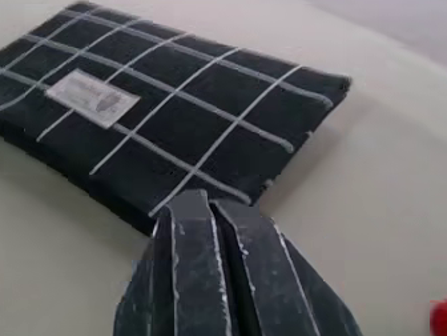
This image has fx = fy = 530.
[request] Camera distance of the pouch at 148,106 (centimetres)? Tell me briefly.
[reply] Around 25.5 cm.
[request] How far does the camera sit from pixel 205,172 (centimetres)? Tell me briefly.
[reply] It's 22.4 cm away.
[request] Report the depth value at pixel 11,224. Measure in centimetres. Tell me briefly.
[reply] Pixel 11,224 sits about 22.4 cm away.
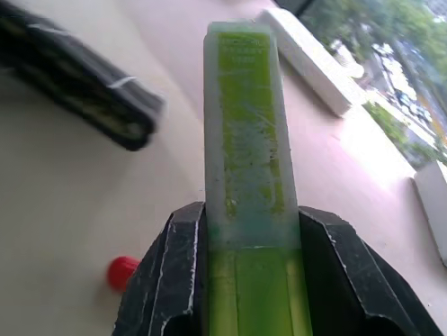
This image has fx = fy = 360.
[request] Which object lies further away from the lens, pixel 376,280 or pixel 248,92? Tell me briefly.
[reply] The farther one is pixel 248,92.
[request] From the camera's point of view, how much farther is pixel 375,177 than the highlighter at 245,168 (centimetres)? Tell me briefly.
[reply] By about 33.6 cm.
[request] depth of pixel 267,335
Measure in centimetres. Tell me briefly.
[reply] It's 7.5 cm away.
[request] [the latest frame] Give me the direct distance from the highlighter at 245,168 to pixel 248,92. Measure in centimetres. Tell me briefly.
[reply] Looks like 2.5 cm.
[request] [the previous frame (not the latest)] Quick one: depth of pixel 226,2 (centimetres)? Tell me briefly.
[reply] Approximately 33.3 cm.
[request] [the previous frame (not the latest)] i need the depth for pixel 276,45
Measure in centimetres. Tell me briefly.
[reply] Somewhere near 29.2 cm.
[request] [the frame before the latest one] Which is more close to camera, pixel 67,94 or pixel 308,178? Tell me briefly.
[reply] It looks like pixel 308,178 is nearer.
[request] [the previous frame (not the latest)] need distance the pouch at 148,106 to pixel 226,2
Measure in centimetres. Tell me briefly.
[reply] Roughly 11.5 cm.
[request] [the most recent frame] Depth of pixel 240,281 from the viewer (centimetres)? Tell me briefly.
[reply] About 8.0 cm.
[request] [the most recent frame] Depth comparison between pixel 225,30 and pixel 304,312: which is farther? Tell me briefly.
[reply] It would be pixel 225,30.
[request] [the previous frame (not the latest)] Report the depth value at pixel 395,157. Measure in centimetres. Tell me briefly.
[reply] 23.1 cm or so.
